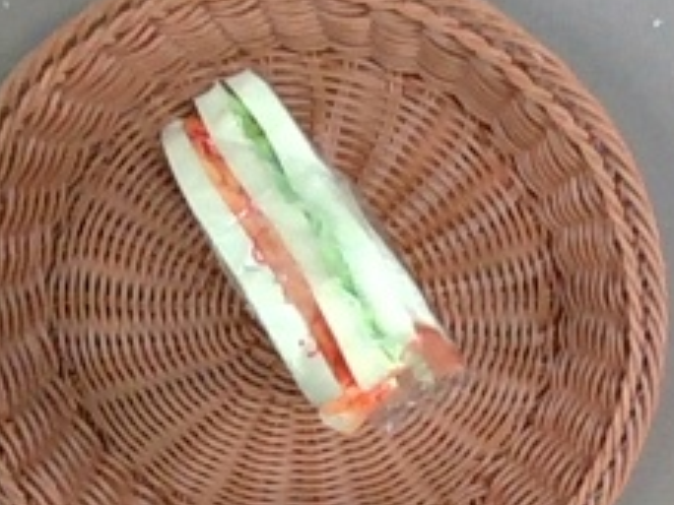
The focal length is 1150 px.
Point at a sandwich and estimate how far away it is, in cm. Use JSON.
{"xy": [350, 326], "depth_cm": 38.9}
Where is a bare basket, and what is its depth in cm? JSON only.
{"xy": [134, 429], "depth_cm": 51.4}
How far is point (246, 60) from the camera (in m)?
0.467
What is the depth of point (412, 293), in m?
0.404
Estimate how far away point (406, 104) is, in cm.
46.8
